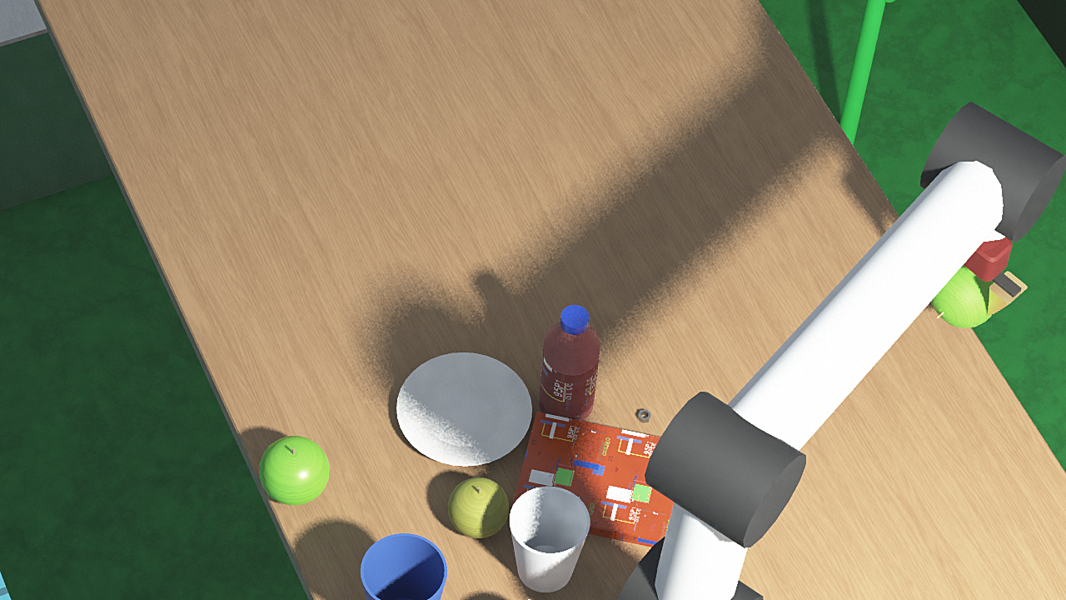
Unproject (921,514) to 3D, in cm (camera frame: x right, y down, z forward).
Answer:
(42.3, 23.3, 301.6)

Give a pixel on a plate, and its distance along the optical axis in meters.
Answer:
[464,409], 3.062 meters

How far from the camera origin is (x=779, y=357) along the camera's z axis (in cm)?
262.0

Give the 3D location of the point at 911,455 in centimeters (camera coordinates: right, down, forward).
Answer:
(41.8, 17.1, 305.9)

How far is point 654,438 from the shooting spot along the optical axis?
119.57 inches

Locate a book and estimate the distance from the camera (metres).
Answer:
(598, 476), 3.006 metres

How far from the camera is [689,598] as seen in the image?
2.67 m

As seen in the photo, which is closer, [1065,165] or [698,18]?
[1065,165]

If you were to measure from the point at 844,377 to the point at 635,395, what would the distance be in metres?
0.50

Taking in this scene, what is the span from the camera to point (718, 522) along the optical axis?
99.92 inches

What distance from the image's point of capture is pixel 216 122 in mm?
3285

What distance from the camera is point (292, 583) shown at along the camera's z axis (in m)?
3.95

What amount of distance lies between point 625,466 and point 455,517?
0.669 feet

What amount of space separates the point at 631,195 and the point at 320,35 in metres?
0.44

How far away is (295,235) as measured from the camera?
319.4 cm

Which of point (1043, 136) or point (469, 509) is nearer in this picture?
point (469, 509)

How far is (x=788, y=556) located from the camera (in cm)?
297.8

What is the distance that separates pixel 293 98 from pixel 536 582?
72.6cm
